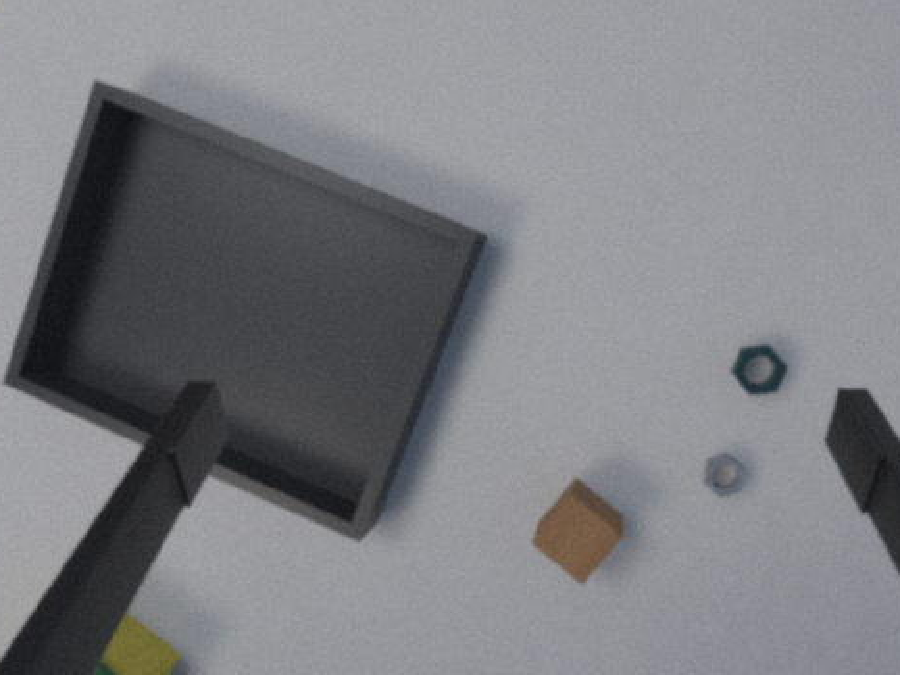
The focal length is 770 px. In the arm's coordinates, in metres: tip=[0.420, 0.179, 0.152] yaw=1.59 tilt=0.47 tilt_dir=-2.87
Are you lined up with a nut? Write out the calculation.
Nut: pixel (770, 381)
Spot straight below the gripper: (589, 317)
Error right in the picture ≈ 0.077 m
Error up in the picture ≈ -0.024 m
Picture right, in the arm's axes = (cos(yaw), sin(yaw)) = (cos(1.59), sin(1.59)) = (-0.019, 1.000)
Picture up, in the arm's axes = (-sin(yaw), cos(yaw)) = (-1.000, -0.019)
Move = error right × picture right + error up × picture up = 0.077 × (-0.019, 1.000) + (-0.024) × (-1.000, -0.019) = (0.023, 0.077) m
Goal = tip + move = (0.420, 0.179) + (0.023, 0.077) = (0.443, 0.256) m
Length of the move = √(0.023² + 0.077²) = 0.080 m
Lined up (within 0.02 m)? 0.080 ≥ 0.02, so no
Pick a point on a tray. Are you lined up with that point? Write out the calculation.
Tray: pixel (243, 304)
Spot straight below the gripper: (589, 317)
Error right in the picture ≈ -0.158 m
Error up in the picture ≈ 0.003 m
Picture right, in the arm's axes = (cos(yaw), sin(yaw)) = (cos(1.59), sin(1.59)) = (-0.019, 1.000)
Picture up, in the arm's axes = (-sin(yaw), cos(yaw)) = (-1.000, -0.019)
Move = error right × picture right + error up × picture up = -0.158 × (-0.019, 1.000) + 0.003 × (-1.000, -0.019) = (0.000, -0.158) m
Goal = tip + move = (0.420, 0.179) + (0.000, -0.158) = (0.420, 0.021) m
Length of the move = √(0.000² + (-0.158)²) = 0.158 m
Lined up (within 0.02 m)? 0.158 ≥ 0.02, so no
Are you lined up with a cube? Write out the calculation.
Cube: pixel (579, 531)
Spot straight below the gripper: (589, 317)
Error right in the picture ≈ -0.001 m
Error up in the picture ≈ -0.086 m
Picture right, in the arm's axes = (cos(yaw), sin(yaw)) = (cos(1.59), sin(1.59)) = (-0.019, 1.000)
Picture up, in the arm's axes = (-sin(yaw), cos(yaw)) = (-1.000, -0.019)
Move = error right × picture right + error up × picture up = -0.001 × (-0.019, 1.000) + (-0.086) × (-1.000, -0.019) = (0.086, 0.001) m
Goal = tip + move = (0.420, 0.179) + (0.086, 0.001) = (0.506, 0.180) m
Length of the move = √(0.086² + 0.001²) = 0.086 m
Lined up (within 0.02 m)? 0.086 ≥ 0.02, so no
